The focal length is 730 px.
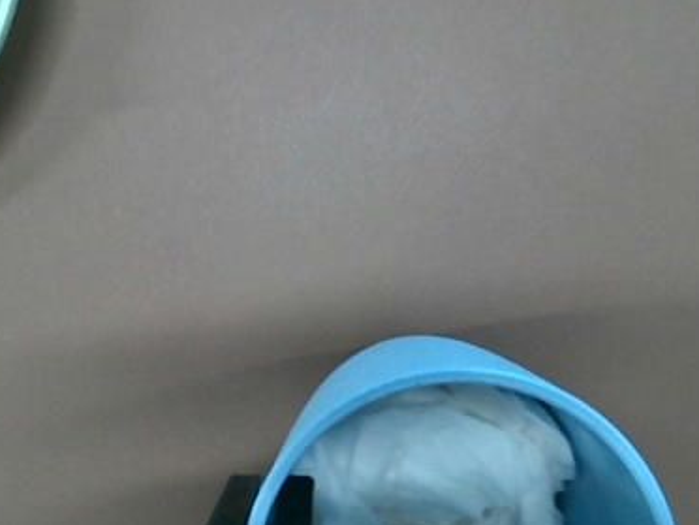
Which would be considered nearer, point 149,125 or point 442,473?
point 442,473

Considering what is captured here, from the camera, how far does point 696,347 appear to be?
23.4 cm

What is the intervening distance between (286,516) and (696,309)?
0.16 meters

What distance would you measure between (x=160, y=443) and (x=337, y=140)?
114mm

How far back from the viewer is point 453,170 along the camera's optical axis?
232 mm

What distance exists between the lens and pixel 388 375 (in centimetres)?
15.2

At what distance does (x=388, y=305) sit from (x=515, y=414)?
0.06 m

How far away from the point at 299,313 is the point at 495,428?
0.08 m

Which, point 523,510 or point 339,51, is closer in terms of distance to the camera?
point 523,510

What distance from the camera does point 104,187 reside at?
23.3 cm

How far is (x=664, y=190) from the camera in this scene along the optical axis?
0.23 m

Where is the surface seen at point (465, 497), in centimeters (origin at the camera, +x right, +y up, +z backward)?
(2.7, -5.6, -17.7)

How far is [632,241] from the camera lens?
9.15 inches

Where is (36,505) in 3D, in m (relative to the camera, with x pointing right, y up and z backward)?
(-0.105, -0.081, -0.240)

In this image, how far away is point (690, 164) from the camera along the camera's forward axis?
0.23 metres

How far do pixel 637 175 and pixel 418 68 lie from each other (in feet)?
0.25

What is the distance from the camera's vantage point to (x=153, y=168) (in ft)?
0.76

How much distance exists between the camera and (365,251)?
234mm

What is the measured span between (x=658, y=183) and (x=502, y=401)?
0.10m

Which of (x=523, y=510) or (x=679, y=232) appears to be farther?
(x=679, y=232)

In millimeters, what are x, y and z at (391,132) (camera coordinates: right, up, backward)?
(13, 41, -231)
